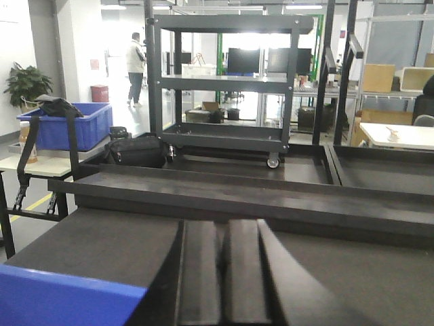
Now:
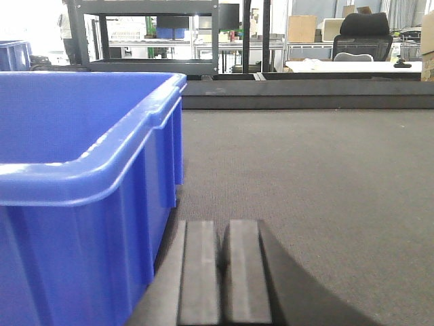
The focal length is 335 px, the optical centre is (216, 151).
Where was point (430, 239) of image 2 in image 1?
out of view
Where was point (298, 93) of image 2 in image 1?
[383, 229]
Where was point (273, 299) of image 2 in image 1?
on the gripper
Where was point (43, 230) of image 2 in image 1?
out of view
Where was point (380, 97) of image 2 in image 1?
out of view
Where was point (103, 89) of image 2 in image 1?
hidden
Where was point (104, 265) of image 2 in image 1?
out of view
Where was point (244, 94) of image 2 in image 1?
[321, 222]
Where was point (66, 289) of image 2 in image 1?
out of view
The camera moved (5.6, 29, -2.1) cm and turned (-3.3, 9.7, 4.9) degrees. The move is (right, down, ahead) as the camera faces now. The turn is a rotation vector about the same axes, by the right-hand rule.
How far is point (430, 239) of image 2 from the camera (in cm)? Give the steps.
Same point in image 1: out of view, so can't triangulate
Depth ≈ 38.8 cm
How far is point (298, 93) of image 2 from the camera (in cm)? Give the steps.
Same point in image 1: (383, 229)
Lens distortion: small
Without the rotation = (383, 229) rotated by (3.3, -9.7, -4.9) degrees = (321, 193)
Disparity in y = 193 − 93 = 100 px
Pixels from centre = 193 − 151 = 42 px
Depth = (focal length × move down − pixels from centre × move ahead) / disparity = (335 × 29 − 42 × (-2.1)) / 100 = (9715 − (-88.2)) / 100 = 9803.2 / 100 = 98.0 cm
